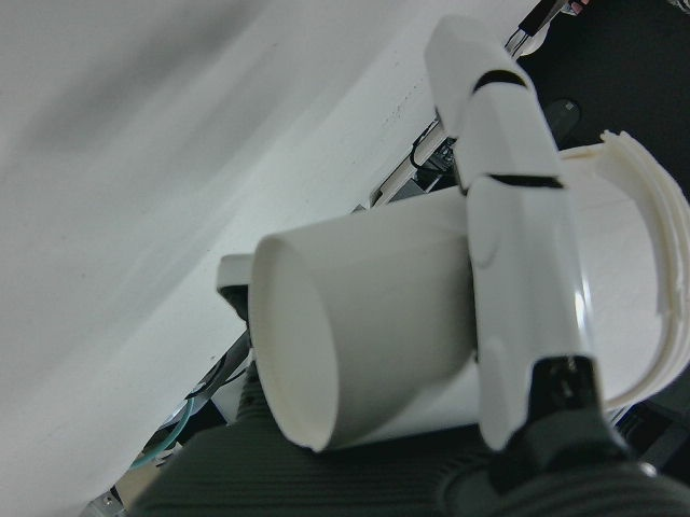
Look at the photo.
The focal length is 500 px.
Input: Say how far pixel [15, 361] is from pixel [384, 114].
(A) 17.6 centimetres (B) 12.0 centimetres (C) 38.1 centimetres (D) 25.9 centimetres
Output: D
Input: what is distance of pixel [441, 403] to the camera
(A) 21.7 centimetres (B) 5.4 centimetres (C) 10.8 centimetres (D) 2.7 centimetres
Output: C
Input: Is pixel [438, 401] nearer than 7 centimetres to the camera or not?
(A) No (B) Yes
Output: A
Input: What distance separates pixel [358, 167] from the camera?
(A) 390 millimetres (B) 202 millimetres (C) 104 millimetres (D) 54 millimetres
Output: A
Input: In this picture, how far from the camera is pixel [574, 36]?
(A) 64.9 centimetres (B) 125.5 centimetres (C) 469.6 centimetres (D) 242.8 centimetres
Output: A
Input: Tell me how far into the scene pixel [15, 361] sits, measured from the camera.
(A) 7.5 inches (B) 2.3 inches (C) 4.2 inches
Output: A
